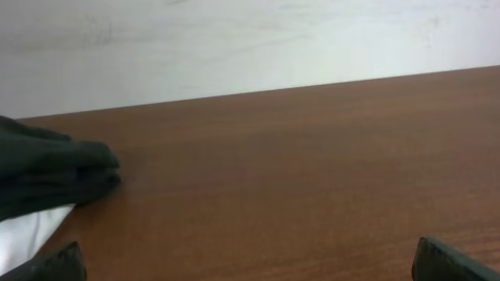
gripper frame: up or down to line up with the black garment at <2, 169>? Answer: Down
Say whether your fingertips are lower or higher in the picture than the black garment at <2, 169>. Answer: Lower
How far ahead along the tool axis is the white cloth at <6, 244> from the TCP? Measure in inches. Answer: About 5.7 in
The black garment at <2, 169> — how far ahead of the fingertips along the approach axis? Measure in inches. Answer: About 6.6 in
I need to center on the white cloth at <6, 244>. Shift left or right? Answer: Left
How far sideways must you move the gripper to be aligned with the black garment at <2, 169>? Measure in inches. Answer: Left: 8.1 in
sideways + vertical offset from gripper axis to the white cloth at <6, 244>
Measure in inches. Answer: Left: 8.1 in, then down: 5.3 in
